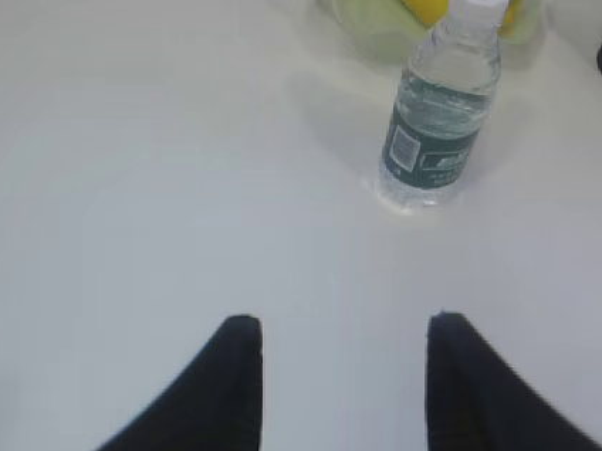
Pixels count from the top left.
**I need to line up with the bottle. How far sideways?**
Best guess: 6.6 cm right.

**How much reach is still needed along the approach axis to get level with the bottle?**
That'd be 30.7 cm.

